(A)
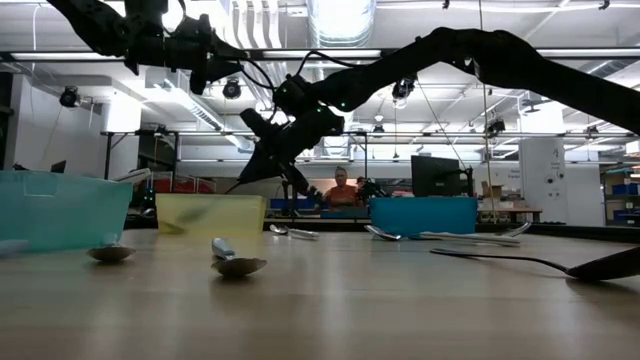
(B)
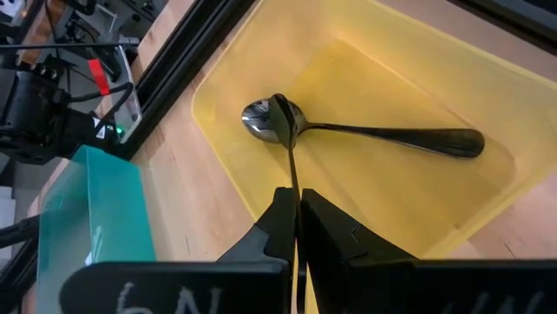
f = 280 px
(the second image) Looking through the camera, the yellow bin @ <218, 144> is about 20.1cm away.
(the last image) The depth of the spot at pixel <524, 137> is 14.2cm.
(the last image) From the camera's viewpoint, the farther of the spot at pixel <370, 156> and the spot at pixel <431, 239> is the spot at pixel <370, 156>.
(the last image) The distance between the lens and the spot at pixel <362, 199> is 18.8cm.
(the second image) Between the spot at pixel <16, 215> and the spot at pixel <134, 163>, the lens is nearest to the spot at pixel <134, 163>.
